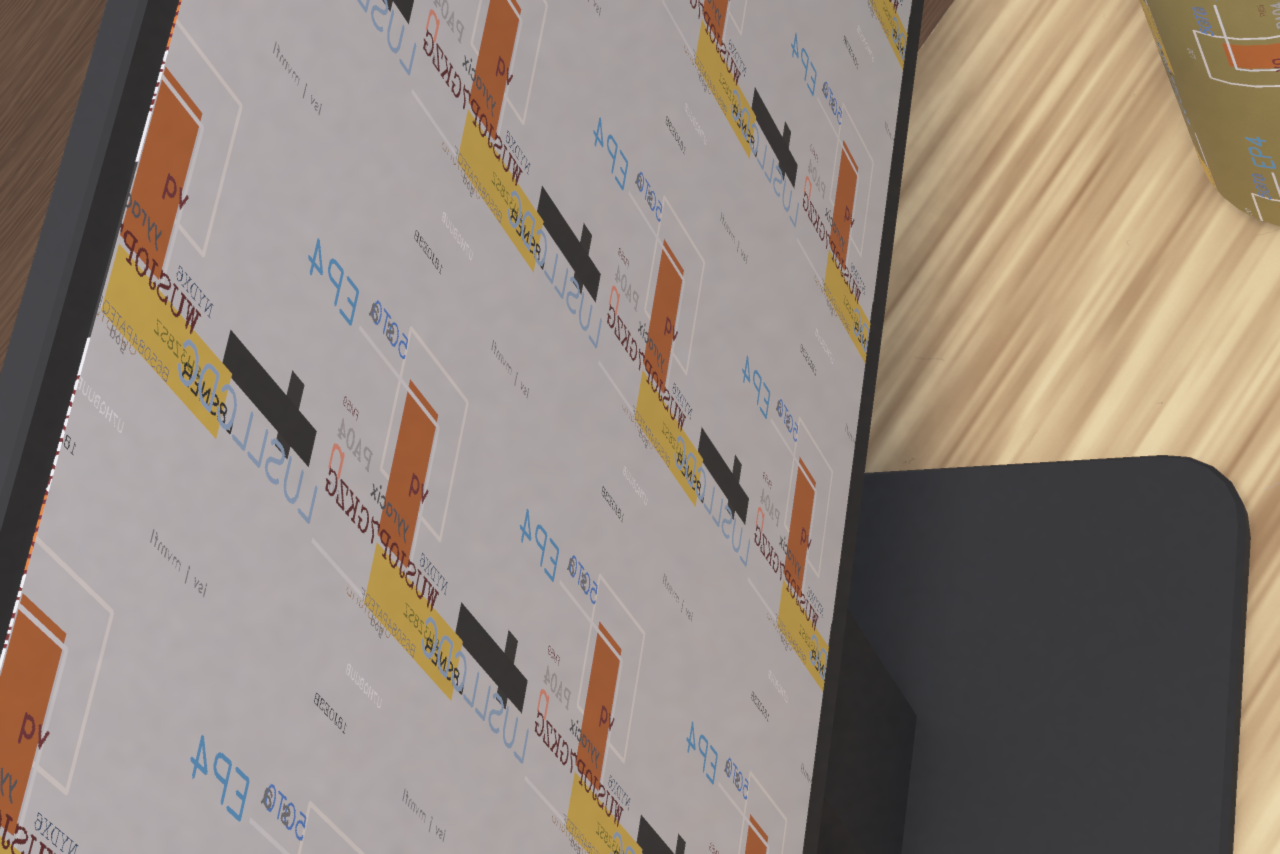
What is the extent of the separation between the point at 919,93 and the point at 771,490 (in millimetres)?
295

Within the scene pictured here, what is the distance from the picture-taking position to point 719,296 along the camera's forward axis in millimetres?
752

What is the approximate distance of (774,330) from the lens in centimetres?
78.7

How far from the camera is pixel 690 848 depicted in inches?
28.09

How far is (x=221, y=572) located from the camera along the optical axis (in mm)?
528

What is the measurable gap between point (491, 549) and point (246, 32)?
12.7 centimetres

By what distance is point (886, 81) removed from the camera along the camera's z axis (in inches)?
34.83

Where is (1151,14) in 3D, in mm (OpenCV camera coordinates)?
(144, -116, 902)

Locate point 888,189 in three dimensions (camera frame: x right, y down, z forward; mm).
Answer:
(68, -65, 882)

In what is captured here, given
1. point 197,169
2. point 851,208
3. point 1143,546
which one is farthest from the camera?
point 1143,546

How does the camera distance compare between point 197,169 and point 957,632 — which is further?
point 957,632

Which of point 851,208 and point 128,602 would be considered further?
point 851,208

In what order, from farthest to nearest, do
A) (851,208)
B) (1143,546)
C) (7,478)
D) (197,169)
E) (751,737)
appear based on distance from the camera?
(1143,546)
(851,208)
(751,737)
(197,169)
(7,478)

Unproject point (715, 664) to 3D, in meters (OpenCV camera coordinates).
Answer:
(0.017, 0.054, 0.735)

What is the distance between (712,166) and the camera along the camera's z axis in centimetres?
75.4

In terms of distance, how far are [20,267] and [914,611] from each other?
4.204 ft

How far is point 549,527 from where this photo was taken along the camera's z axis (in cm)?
65.3

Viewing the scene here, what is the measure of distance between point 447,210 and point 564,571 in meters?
0.085

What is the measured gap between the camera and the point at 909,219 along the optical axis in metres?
1.013

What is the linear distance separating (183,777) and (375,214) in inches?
4.89

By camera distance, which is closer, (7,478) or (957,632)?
(7,478)

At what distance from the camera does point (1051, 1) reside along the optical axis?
1039mm

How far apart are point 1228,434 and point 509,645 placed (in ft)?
1.182
